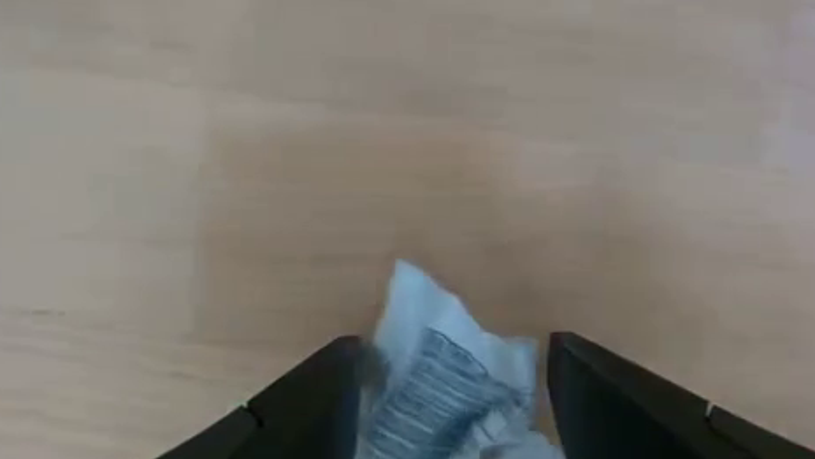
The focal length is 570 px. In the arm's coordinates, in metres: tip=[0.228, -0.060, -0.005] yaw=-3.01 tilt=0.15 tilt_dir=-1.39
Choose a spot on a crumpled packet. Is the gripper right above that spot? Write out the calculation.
Crumpled packet: at (438, 400)
Going straight down, the gripper lands at: (453, 354)
Error right in the image ≈ -0.003 m
Error up in the image ≈ -0.007 m
Image right, in the arm's axes = (cos(yaw), sin(yaw)) = (cos(-3.01), sin(-3.01)) = (-0.991, -0.131)
Image up, in the arm's axes = (-sin(yaw), cos(yaw)) = (0.131, -0.991)
Move = error right × image right + error up × image up = -0.003 × (-0.991, -0.131) + (-0.007) × (0.131, -0.991) = (0.002, 0.007) m
Target = tip + move = (0.228, -0.060) + (0.002, 0.007) = (0.230, -0.053) m
Distance to move = √(0.002² + 0.007²) = 0.007 m
Lined up (within 0.02 m)? 0.007 < 0.02, so yes
